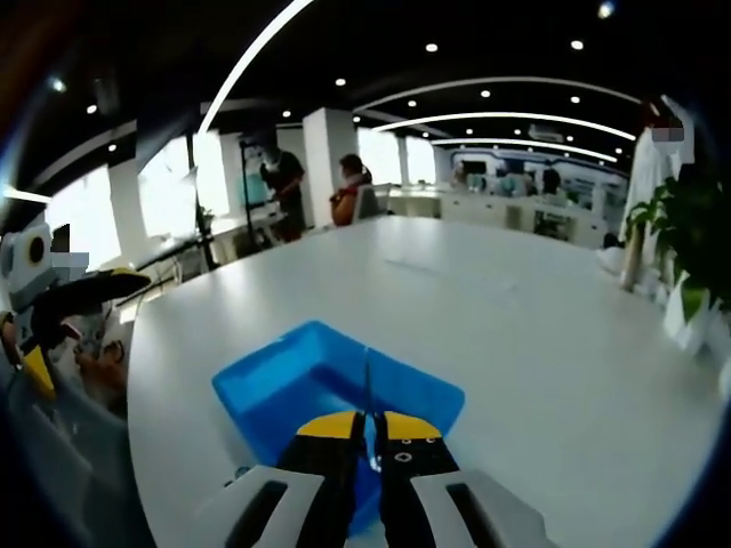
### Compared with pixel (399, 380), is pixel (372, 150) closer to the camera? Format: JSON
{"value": false}

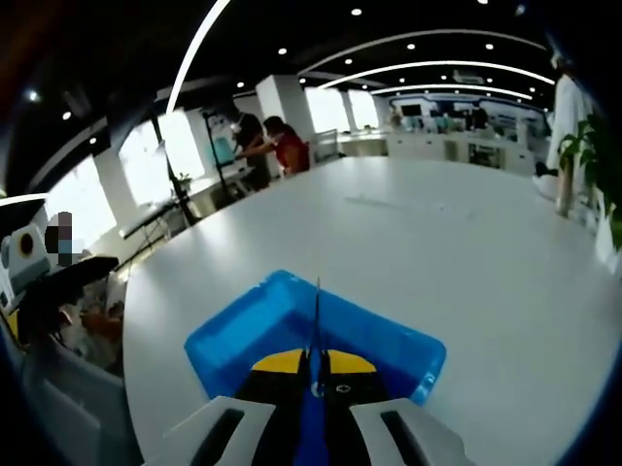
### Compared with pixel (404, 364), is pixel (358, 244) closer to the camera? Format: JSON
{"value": false}

